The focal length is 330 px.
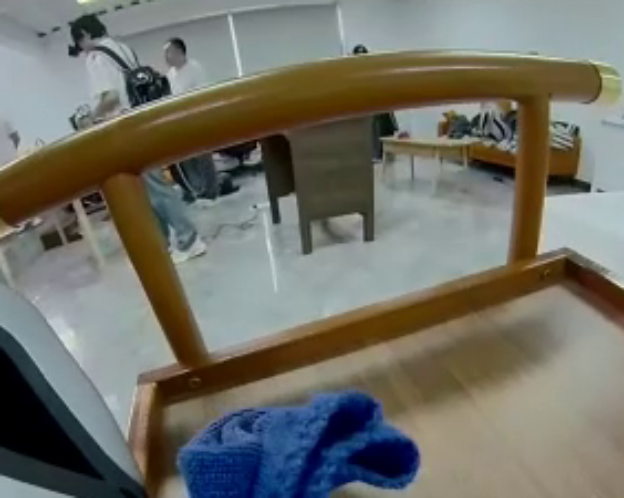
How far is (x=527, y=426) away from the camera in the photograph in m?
0.120

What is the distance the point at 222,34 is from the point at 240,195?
286.0 centimetres

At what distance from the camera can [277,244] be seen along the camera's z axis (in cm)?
228.0

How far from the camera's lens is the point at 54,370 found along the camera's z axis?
83 millimetres

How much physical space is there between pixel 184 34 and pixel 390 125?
131.49 inches

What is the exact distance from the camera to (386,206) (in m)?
2.849

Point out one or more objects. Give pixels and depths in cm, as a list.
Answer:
- blue cloth (268, 485): 6.4 cm

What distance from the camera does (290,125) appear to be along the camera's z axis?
15.6 centimetres

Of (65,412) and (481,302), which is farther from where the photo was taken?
(481,302)

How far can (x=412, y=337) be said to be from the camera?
0.183 meters

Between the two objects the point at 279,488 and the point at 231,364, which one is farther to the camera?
the point at 231,364

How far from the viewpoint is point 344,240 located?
223.1 cm

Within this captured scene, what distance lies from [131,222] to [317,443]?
125 millimetres

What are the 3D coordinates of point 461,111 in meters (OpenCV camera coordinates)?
(2.010, -1.892, 4.552)

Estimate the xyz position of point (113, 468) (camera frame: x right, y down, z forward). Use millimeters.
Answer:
(-58, 62, 73)

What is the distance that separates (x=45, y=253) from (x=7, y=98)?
254.5cm

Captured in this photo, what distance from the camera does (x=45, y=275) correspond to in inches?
95.76

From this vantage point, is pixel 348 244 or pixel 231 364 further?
pixel 348 244
